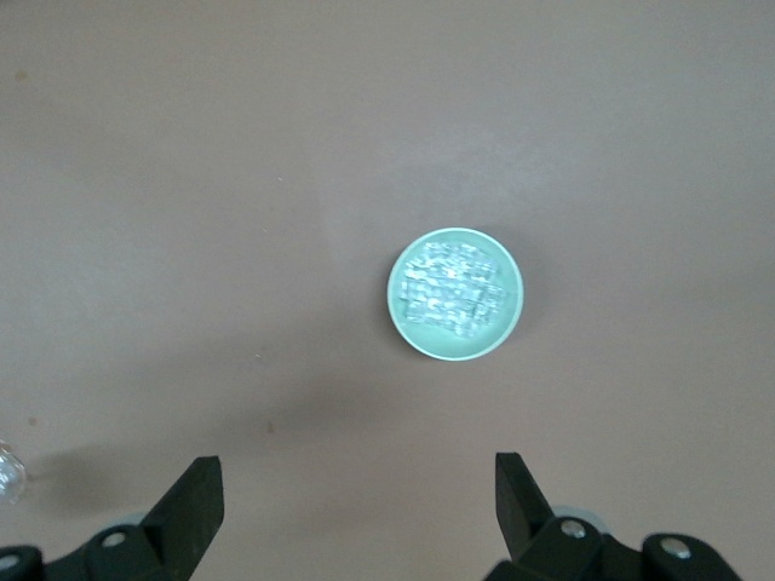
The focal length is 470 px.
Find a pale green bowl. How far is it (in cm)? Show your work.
Position in the image: (405, 327)
Edge pixels: (386, 294), (523, 294)
Span in the image = 523 - 386 = 137 px
Real span ≈ 13.8 cm
Distance from the camera = focal length · real span / span in the image = 470 · 13.8 / 137 = 47.3 cm
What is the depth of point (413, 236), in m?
0.52
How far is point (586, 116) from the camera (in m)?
0.50
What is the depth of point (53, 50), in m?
0.51
